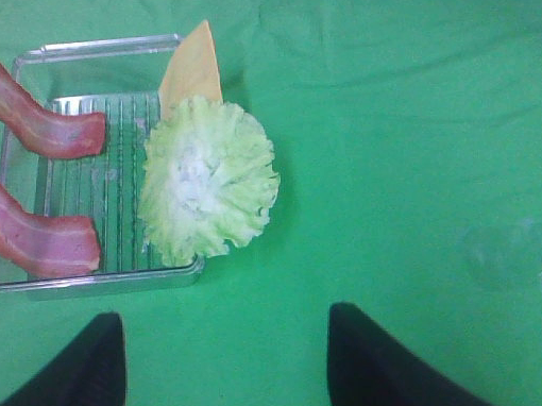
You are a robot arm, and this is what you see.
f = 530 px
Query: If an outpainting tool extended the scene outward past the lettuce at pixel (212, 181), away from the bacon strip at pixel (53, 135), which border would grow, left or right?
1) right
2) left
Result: 1)
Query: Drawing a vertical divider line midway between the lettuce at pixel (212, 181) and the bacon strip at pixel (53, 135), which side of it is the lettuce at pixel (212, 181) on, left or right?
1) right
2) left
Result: 1)
